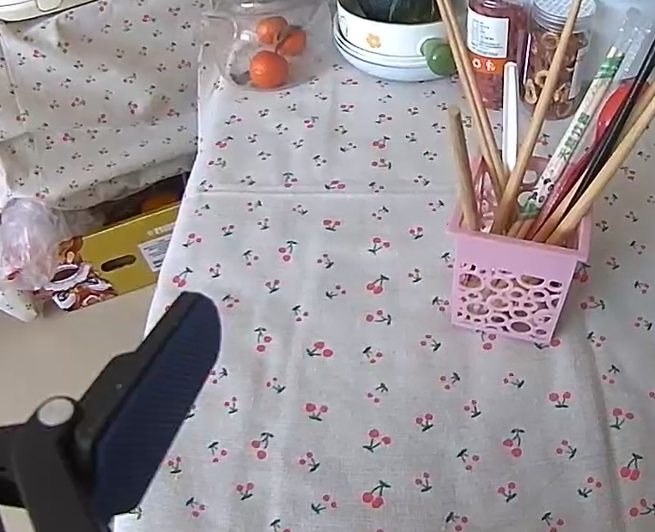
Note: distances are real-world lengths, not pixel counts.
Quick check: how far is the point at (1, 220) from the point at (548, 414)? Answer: roughly 654 millimeters
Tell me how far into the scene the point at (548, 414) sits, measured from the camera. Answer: roughly 298 millimeters
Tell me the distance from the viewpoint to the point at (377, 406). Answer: roughly 324 millimeters
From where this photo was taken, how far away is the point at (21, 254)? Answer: roughly 592 millimeters
